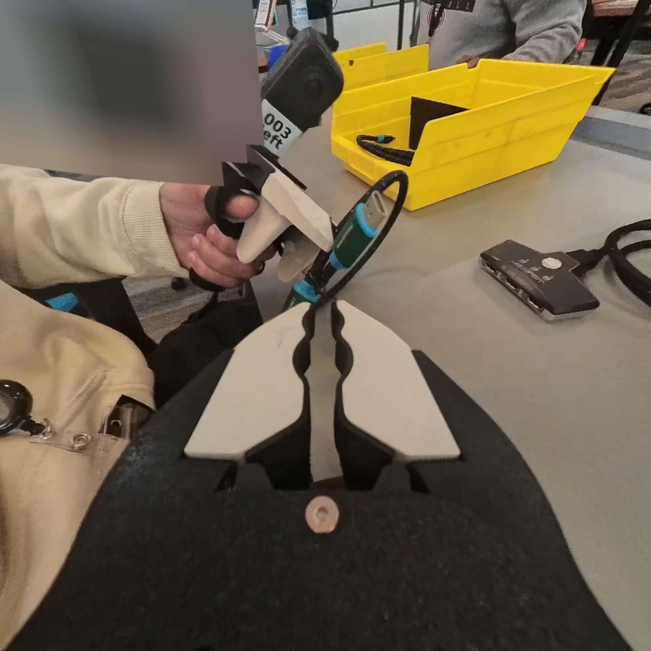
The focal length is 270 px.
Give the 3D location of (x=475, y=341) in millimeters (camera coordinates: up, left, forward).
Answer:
(-13, -123, 224)

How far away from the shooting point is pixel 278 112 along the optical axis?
216 mm

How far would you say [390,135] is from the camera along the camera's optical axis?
471mm

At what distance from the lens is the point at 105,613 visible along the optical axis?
39mm

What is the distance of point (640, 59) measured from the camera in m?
3.312

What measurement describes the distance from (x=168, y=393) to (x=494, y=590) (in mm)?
324

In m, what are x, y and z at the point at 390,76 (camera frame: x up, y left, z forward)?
(0.709, -0.185, 0.776)

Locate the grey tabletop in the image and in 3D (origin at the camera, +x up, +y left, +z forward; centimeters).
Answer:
(493, 387), at (-4.5, -12.1, 19.7)

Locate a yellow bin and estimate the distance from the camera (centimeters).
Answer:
[475,116], 29.8 centimeters

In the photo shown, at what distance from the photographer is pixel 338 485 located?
16.7 cm

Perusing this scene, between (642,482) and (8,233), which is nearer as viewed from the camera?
(642,482)

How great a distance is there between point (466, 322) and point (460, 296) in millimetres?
32

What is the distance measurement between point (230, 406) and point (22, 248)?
342 millimetres

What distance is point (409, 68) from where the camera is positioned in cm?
78.4

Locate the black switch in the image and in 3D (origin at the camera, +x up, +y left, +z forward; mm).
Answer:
[539,281], at (37, -183, 233)

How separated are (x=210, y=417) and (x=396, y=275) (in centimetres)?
25.3

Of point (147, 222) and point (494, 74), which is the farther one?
point (494, 74)

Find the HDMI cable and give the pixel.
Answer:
(396, 197)

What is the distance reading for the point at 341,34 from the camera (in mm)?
3788

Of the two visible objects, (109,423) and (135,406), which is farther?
(135,406)

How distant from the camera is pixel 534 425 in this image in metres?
0.177
